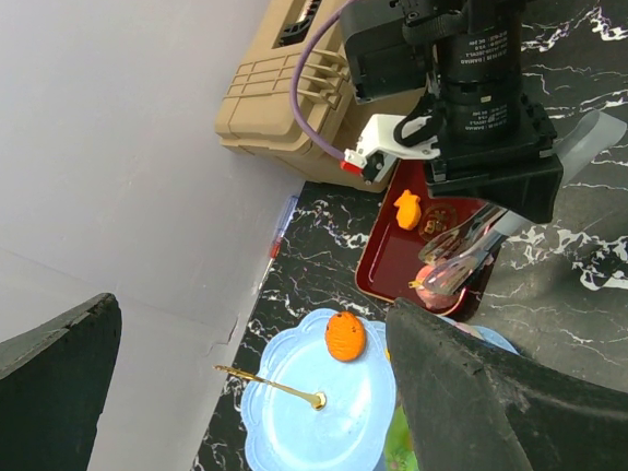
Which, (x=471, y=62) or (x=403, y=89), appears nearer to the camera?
(x=471, y=62)

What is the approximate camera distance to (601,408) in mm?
66

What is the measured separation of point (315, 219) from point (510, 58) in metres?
0.502

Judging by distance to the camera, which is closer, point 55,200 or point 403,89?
point 403,89

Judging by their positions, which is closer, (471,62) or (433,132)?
(471,62)

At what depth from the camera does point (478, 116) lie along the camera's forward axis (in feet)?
1.212

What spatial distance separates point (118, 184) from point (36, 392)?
668mm

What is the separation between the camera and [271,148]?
0.636m

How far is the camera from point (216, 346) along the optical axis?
32.85 inches

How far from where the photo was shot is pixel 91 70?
65.7 centimetres

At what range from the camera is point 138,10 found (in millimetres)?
687

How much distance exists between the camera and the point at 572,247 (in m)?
0.514

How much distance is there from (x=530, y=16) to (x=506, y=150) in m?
0.381

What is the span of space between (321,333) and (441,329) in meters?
0.322

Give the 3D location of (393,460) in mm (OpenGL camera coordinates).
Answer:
(65, -186, -395)

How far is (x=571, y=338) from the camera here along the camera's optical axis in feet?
1.580

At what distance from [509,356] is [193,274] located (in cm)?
73.5

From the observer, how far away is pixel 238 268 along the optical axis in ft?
2.765

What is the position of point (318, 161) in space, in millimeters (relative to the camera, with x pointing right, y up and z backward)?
(4, 100, -648)

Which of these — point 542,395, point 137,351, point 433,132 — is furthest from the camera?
point 137,351

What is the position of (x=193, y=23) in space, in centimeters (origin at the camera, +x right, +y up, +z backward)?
(-19.2, 33.8, -74.0)

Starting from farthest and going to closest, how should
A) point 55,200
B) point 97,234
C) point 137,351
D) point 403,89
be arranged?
1. point 137,351
2. point 97,234
3. point 55,200
4. point 403,89

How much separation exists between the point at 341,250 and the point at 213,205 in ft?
0.763
